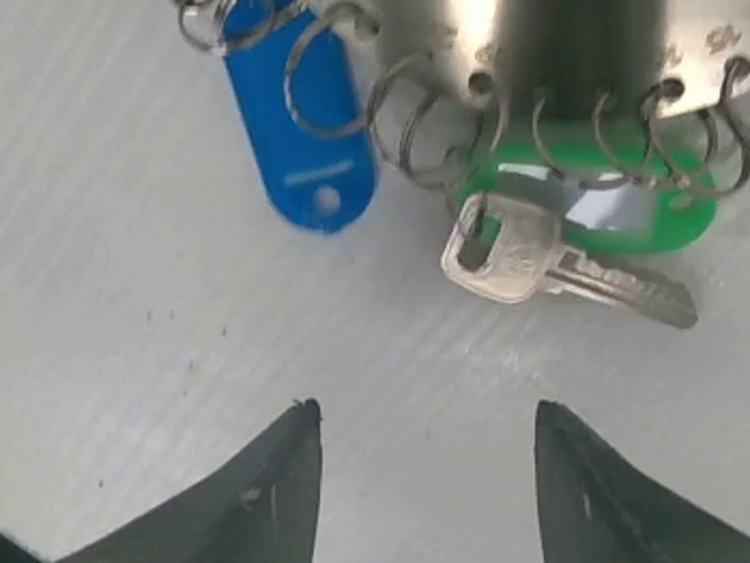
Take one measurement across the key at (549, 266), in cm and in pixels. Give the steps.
Physical size ≈ 5.3 cm
Edge pixels: (456, 229), (693, 324)
Apparent size = √((693 − 456)² + (324 − 229)²) = 255 px
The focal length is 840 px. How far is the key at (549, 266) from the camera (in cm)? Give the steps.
Distance from the camera = focal length × physical size / apparent size = 840 × 5.3 / 255 = 17.5 cm
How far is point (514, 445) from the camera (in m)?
0.191
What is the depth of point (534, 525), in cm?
20.0
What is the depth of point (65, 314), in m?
0.190
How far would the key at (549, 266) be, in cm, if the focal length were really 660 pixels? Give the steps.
Distance from the camera = focal length × physical size / apparent size = 660 × 5.3 / 255 = 13.7 cm
